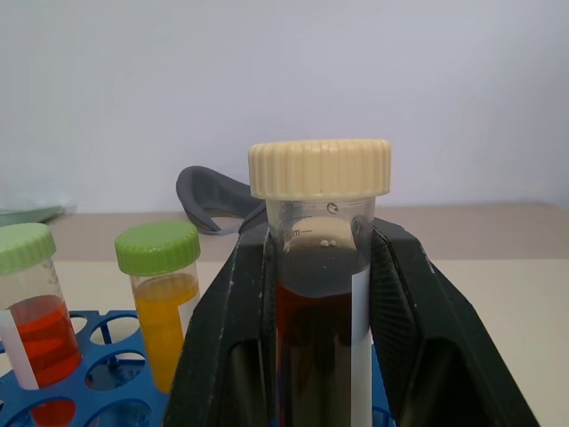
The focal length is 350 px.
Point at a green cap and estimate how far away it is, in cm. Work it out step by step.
Position in the image: (156, 248)
Opposite edges: (117, 256), (198, 240)
Size in the image = sqrt((198 - 117)^2 + (256 - 240)^2) = 83 px
Real size: about 3.5 cm
Depth = focal length * real size / size in the image = 350 * 3.5 / 83 = 14.8 cm
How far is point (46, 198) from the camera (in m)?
0.618
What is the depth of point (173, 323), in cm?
15.9
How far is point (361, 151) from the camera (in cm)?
7.2
